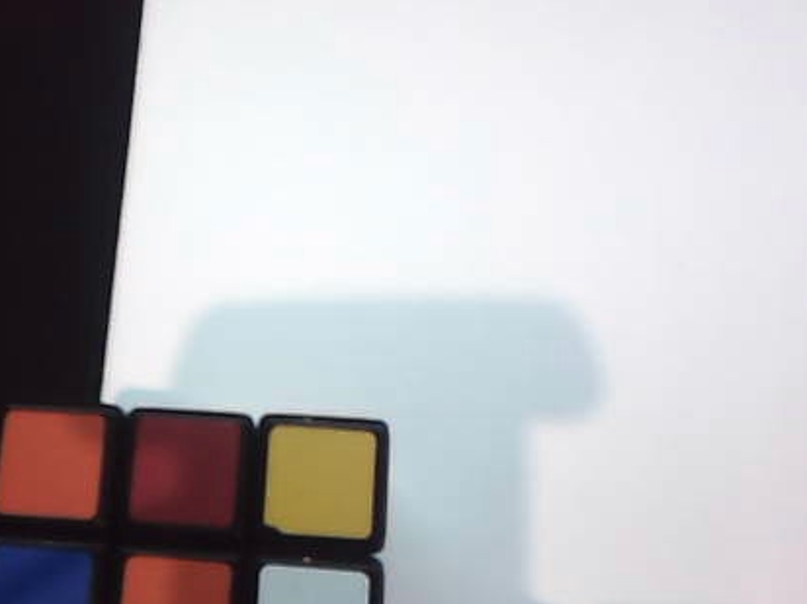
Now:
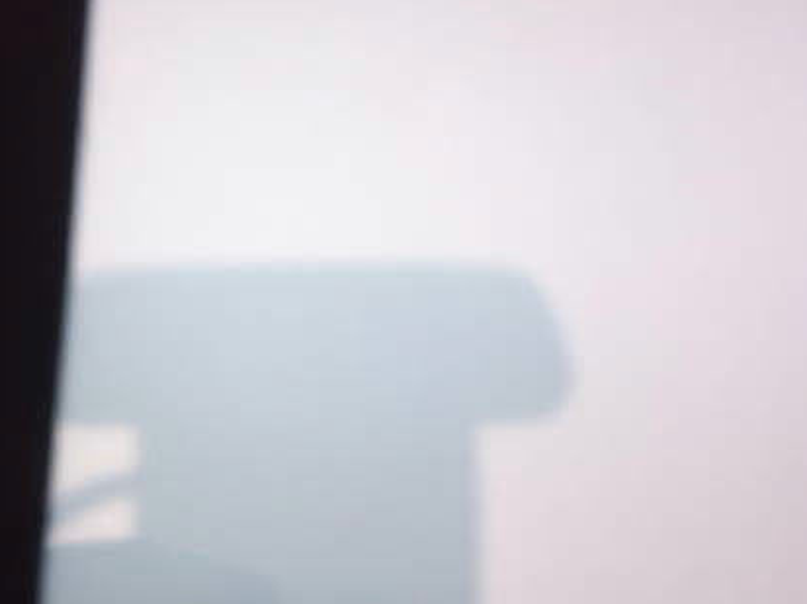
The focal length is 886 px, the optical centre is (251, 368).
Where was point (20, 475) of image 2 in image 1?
[94, 289]
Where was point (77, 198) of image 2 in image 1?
[133, 89]
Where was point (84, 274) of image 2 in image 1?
[139, 144]
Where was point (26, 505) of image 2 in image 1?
[98, 310]
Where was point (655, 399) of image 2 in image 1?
[568, 226]
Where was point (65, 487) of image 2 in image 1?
[126, 298]
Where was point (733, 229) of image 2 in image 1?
[632, 98]
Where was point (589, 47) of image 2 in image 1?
out of view
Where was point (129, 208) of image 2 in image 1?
[172, 95]
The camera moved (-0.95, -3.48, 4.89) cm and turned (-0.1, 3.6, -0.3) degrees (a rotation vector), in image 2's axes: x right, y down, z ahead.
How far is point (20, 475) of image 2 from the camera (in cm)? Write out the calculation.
Same point in image 1: (94, 289)
Lens distortion: small
Without the rotation = (94, 289) rotated by (0.1, -3.6, 0.3) degrees = (36, 285)
Parallax in y = 285 - 475 = -190 px
Pixels from centre = 285 - 368 = -83 px
Depth = (focal length * move down - pixels from centre * move ahead) / parallax = (886 * (-3.48) - (-83) * 4.89) / (-190) = (-3083.28 - (-405.87)) / (-190) = -2677.41 / (-190) = 14.1 cm
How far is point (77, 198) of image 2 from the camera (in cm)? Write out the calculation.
Same point in image 1: (133, 89)
Lens distortion: small
Without the rotation = (133, 89) rotated by (0.1, -3.6, 0.3) degrees = (77, 84)
Parallax in y = 84 - 198 = -114 px
Pixels from centre = 84 - 368 = -284 px
Depth = (focal length * move down - pixels from centre * move ahead) / parallax = (886 * (-3.48) - (-284) * 4.89) / (-114) = (-3083.28 - (-1388.76)) / (-114) = -1694.52 / (-114) = 14.9 cm
